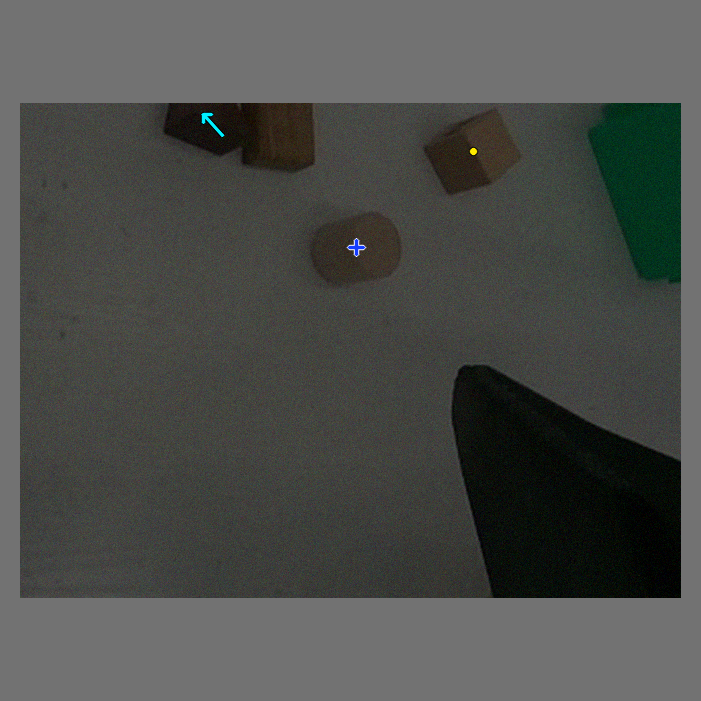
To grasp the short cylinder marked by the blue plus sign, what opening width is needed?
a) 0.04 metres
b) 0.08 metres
a) 0.04 metres

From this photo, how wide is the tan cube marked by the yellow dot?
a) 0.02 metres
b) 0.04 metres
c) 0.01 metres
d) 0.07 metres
b) 0.04 metres

